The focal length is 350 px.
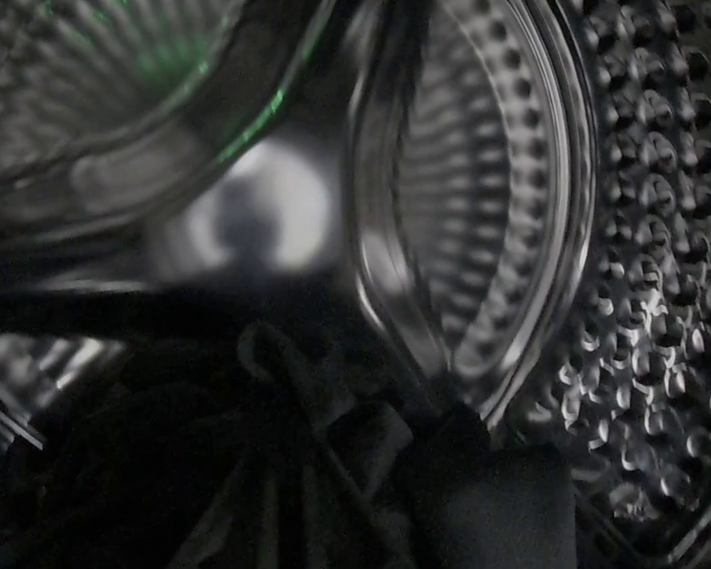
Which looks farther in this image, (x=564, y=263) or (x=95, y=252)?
(x=564, y=263)

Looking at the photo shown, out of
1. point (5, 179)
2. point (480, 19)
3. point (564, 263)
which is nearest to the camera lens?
point (5, 179)

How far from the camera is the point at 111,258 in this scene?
5.41 inches

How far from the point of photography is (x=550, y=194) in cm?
26.9

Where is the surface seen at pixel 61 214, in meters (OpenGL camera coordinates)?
(-0.137, 0.031, -0.127)

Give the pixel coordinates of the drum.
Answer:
[688, 140]

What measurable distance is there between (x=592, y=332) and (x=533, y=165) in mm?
135

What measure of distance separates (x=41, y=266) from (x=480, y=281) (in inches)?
12.02

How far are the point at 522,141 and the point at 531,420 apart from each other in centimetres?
21.9

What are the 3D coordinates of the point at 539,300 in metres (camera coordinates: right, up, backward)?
(0.151, -0.015, -0.282)

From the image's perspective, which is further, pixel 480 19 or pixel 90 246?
pixel 480 19

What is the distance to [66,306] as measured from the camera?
0.452 feet

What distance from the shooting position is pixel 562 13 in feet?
0.613

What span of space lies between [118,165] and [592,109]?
0.967 ft

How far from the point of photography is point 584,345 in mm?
249

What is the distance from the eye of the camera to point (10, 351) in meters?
0.153

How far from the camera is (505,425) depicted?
28.1cm

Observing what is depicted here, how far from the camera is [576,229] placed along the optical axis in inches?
10.17
